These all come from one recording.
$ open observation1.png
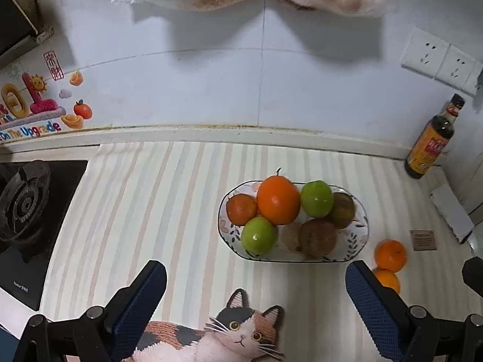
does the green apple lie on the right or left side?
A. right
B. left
A
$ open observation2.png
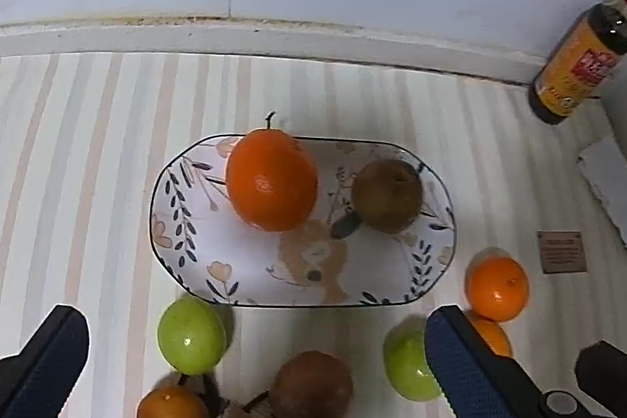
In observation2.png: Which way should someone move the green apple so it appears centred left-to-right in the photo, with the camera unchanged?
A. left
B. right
B
